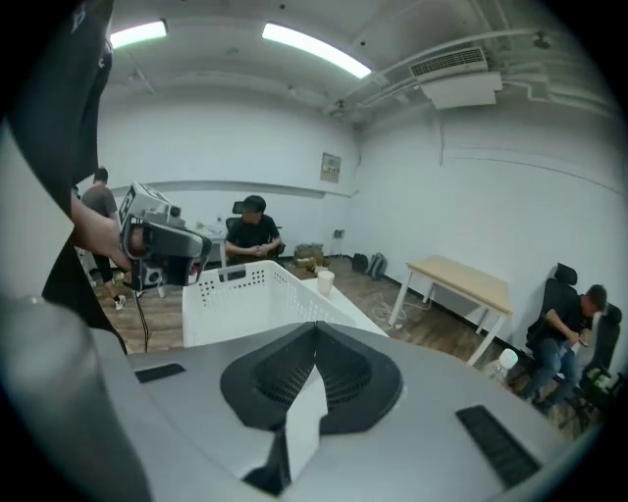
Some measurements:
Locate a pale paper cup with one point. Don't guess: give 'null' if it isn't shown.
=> (324, 283)
